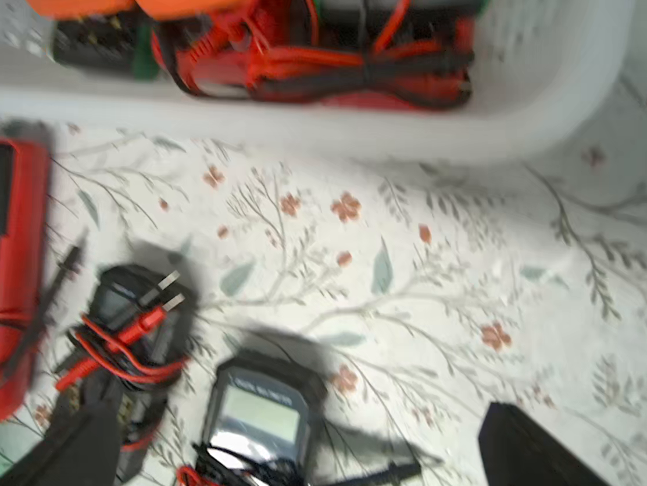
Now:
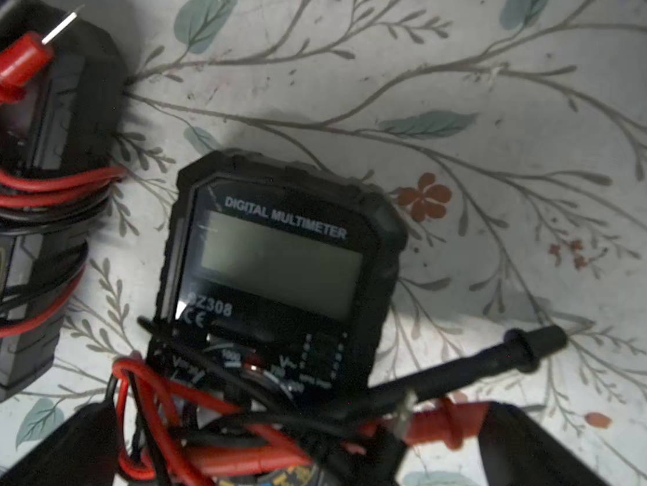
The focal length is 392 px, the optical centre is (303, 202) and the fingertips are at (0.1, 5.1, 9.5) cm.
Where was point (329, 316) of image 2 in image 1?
[285, 446]
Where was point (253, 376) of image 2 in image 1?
[247, 479]
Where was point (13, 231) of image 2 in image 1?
[138, 392]
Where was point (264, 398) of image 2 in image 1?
out of view
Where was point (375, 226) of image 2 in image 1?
[305, 398]
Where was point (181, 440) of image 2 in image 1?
out of view
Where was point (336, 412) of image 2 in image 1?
out of view
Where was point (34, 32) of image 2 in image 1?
[161, 304]
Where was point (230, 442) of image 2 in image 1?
out of view
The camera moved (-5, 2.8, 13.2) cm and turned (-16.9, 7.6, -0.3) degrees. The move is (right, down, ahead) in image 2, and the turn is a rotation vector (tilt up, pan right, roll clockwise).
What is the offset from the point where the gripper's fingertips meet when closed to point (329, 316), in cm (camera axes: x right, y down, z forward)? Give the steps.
Match in image 1: (285, 446)
Lens distortion: small
With the camera's turn undone = (285, 446) rotated by (16.9, -7.6, 0.3) degrees = (237, 309)
Shift in x = 237 - 329 = -92 px
Pixels from centre = 237 - 303 = -66 px
Depth = (focal length * move right - pixels from centre * move ahead) / shift = (392 * (-5) - (-66) * 13.2) / (-92) = (-1960 - (-871.2)) / (-92) = -1088.8 / (-92) = 11.8 cm
Right of the camera ≈ 0.8 cm
Down from the camera ≈ 3.2 cm
From the fingertips = (right, down, depth) - fingertips = (0.8, 3.2, 11.8) - (0.1, 5.1, 9.5) = (0.7, -1.9, 2.3) cm
Between the fingers? no
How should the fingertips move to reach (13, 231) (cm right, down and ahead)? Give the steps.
Match in image 1: (138, 392)
Lens distortion: small
With the camera's turn undone = (138, 392) rotated by (16.9, -7.6, 0.3) degrees = (91, 270)
Shift in x = 91 - 13 = 78 px
Pixels from centre = 91 - 303 = -212 px
Depth = (focal length * move right - pixels from centre * move ahead) / shift = (392 * (-5) - (-212) * 13.2) / 78 = (-1960 - (-2798.4)) / 78 = 838.4 / 78 = 10.7 cm
Right of the camera = (x - centre x) * depth / focal length = (13 - 303) * 10.7 / 392 = -7.9 cm
Down from the camera = (y - centre y) * depth / focal length = (231 - 202) * 10.7 / 392 = 0.8 cm
From the fingertips = (right, down, depth) - fingertips = (-7.9, 0.8, 10.7) - (0.1, 5.1, 9.5) = (-8.0, -4.3, 1.2) cm
Between the fingers? no
